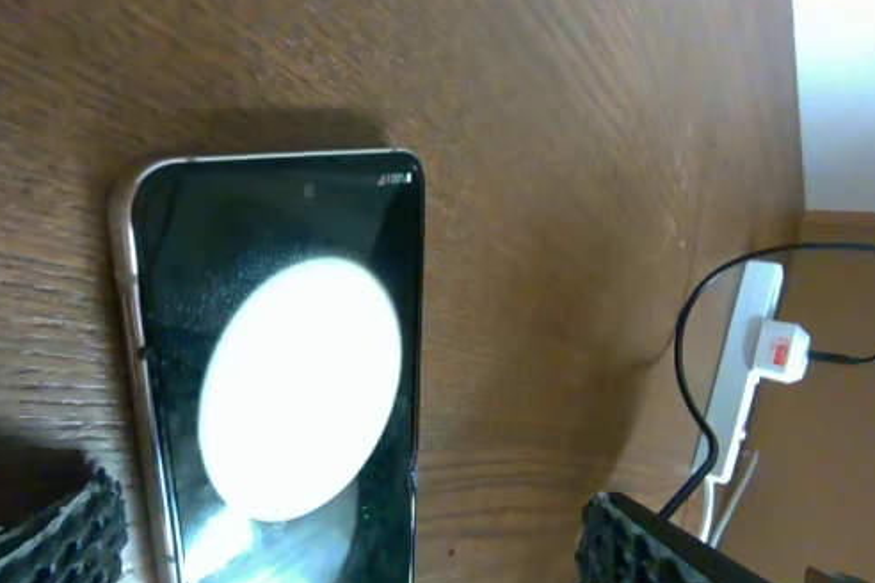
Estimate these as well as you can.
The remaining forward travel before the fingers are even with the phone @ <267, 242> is 1.2 inches.
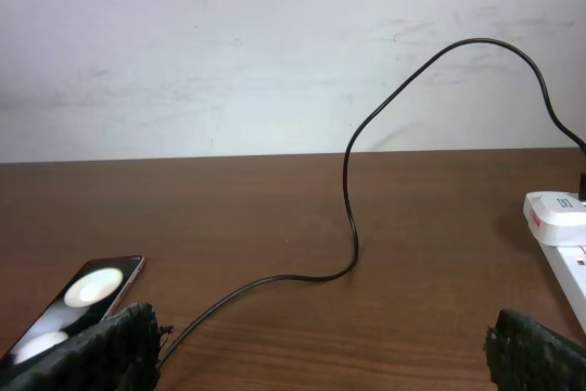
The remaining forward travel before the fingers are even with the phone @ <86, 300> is 8.2 inches.
